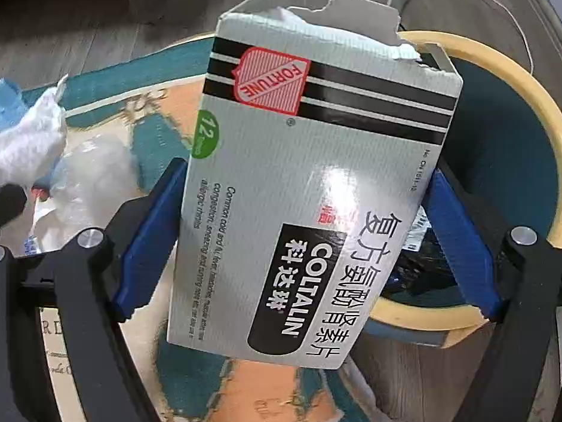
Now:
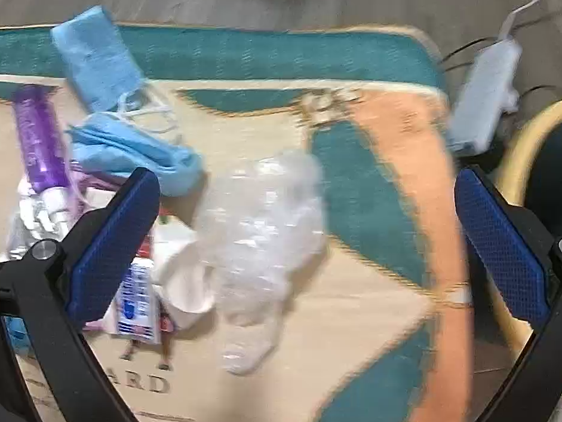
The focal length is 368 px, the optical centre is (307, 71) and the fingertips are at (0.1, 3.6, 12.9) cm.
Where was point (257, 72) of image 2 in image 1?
[100, 95]
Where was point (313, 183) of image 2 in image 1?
[129, 163]
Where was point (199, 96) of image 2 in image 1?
[68, 121]
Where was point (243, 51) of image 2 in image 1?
[91, 84]
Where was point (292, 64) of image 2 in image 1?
[120, 83]
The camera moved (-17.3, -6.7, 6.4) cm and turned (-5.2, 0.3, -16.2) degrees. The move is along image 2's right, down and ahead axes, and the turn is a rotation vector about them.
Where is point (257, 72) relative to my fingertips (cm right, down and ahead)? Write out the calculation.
In image 1: (100, 95)
Lens distortion: too large to triangulate
Depth ≈ 27.0 cm
Right of the camera = (x - centre x) · depth / focal length = (257 - 307) · 27.0 / 368 = -3.7 cm
Down from the camera = (y - centre y) · depth / focal length = (72 - 71) · 27.0 / 368 = 0.1 cm
From the fingertips = (right, down, depth) - fingertips = (-3.7, 0.1, 27.0) - (0.1, 3.6, 12.9) = (-3.8, -3.5, 14.1) cm
Would closing now pinch that exact spot? no
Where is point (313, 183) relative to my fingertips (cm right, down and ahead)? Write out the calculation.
In image 1: (129, 163)
Lens distortion: too large to triangulate
Depth ≈ 20.0 cm
Right of the camera ≈ 0.4 cm
Down from the camera ≈ 6.3 cm
From the fingertips = (right, down, depth) - fingertips = (0.4, 6.3, 20.0) - (0.1, 3.6, 12.9) = (0.3, 2.7, 7.1) cm
Would closing now pinch that exact spot? no
